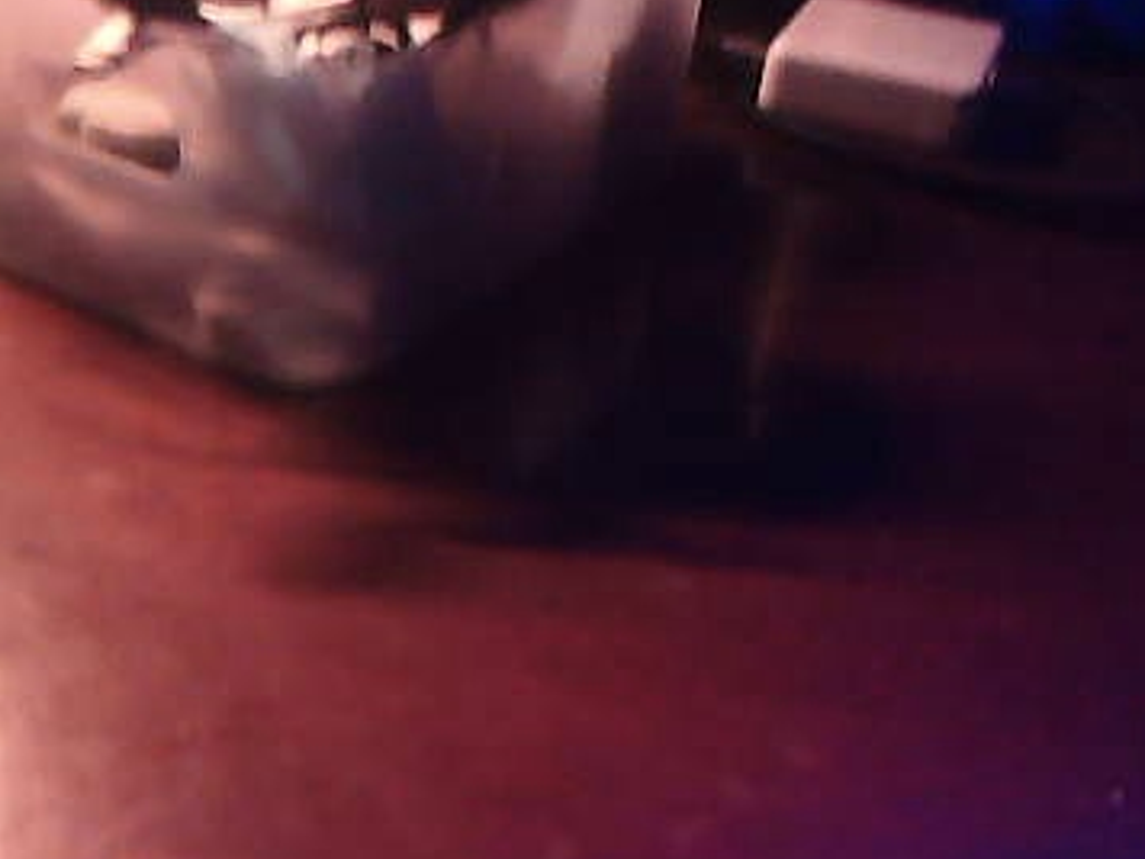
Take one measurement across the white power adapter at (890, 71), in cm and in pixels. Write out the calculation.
Real size ≈ 7.6 cm
Opposite edges: (771, 47), (982, 91)
Size in pixels = √((982 - 771)² + (91 - 47)²) = 216 px
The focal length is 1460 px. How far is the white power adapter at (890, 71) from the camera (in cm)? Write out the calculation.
Distance from the camera = focal length · real size / size in pixels = 1460 · 7.6 / 216 = 51.4 cm
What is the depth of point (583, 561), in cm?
32.8
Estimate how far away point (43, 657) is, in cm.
29.0
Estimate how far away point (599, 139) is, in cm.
44.5
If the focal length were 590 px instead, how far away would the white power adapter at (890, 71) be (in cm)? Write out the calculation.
Distance from the camera = focal length · real size / size in pixels = 590 · 7.6 / 216 = 20.8 cm
